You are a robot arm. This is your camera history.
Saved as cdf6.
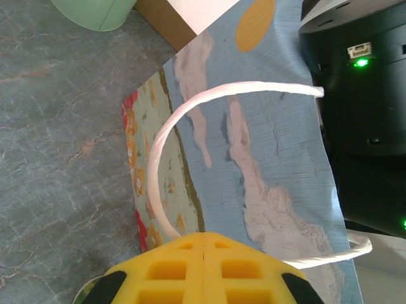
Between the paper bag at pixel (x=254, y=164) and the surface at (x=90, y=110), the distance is 24 centimeters.
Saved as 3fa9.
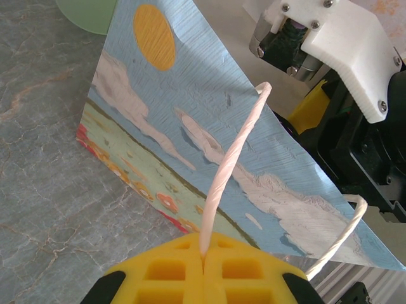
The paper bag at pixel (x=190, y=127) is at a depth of 13 centimeters.
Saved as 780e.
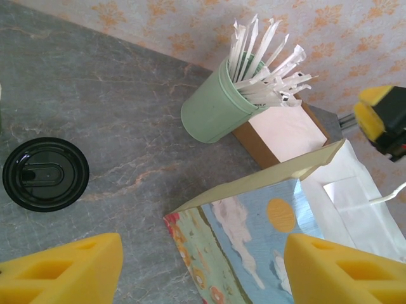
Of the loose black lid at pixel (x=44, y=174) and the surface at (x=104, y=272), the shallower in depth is the surface at (x=104, y=272).
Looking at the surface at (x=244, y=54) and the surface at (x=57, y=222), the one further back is the surface at (x=244, y=54).
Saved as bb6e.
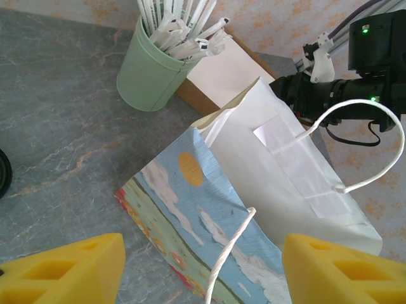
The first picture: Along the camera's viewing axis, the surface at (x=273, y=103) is 14 centimeters out.
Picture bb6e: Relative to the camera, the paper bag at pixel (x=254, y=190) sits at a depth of 34 centimeters.
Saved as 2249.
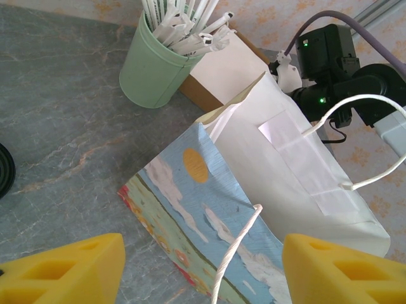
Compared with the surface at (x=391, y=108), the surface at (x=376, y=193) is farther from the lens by 40 centimeters.
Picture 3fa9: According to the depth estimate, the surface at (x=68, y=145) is 31 centimeters from the camera.
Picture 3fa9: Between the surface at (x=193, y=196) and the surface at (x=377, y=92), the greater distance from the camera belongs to the surface at (x=193, y=196).
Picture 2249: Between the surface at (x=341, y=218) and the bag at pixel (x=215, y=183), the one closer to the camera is the bag at pixel (x=215, y=183).
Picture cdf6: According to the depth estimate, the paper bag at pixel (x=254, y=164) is 16 centimeters from the camera.
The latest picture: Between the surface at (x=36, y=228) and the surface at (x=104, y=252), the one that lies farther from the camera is the surface at (x=36, y=228).
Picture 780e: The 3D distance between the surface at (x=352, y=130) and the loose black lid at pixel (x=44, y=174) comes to 88 centimeters.
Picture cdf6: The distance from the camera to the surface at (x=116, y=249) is 31 centimeters.
